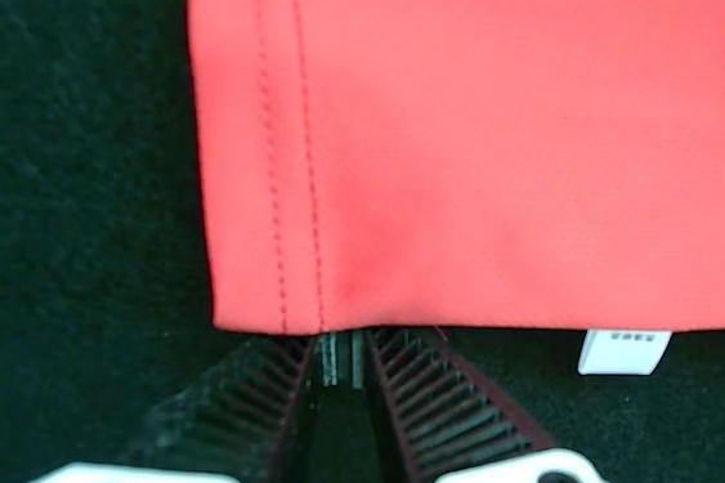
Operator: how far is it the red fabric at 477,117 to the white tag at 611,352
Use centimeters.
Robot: It's about 5.3cm.
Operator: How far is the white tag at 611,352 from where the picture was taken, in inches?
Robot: 4.5in, roughly.
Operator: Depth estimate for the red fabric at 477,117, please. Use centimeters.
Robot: The red fabric at 477,117 sits about 10.4cm away.
